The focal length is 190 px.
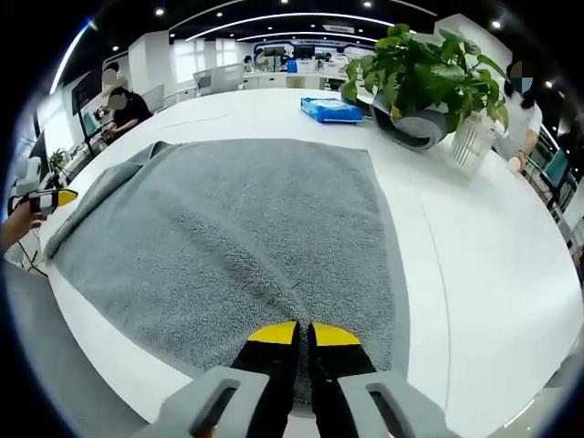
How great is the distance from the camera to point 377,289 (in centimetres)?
13.5

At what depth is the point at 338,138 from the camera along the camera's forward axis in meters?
0.320

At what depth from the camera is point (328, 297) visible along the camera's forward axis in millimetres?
131

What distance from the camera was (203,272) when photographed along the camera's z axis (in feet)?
0.458

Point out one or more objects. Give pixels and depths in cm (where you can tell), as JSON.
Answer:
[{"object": "clear ribbed glass", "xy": [472, 141]}, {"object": "broad white worktop", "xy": [493, 255]}, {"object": "potted plant", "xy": [427, 82]}, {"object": "blue packet", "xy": [330, 110], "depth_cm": 36.2}, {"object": "grey towel", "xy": [246, 228], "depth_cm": 17.1}]

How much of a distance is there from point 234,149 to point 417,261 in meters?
0.300

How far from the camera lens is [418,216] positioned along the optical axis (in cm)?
19.0

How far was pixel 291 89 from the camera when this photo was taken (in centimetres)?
76.9

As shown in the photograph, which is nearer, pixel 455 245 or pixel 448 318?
pixel 448 318

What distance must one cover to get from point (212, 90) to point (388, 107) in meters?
2.529

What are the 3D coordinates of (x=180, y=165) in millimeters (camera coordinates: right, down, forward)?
(-199, -112, 256)

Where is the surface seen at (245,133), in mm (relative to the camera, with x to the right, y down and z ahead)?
(-111, -198, 331)

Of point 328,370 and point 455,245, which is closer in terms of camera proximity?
point 328,370

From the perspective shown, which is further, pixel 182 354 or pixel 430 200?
pixel 430 200

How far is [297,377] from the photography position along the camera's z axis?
9.1cm

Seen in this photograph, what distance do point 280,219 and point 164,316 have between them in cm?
13.4

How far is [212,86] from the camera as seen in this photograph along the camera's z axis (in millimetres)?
1723

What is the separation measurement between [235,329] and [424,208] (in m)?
0.234
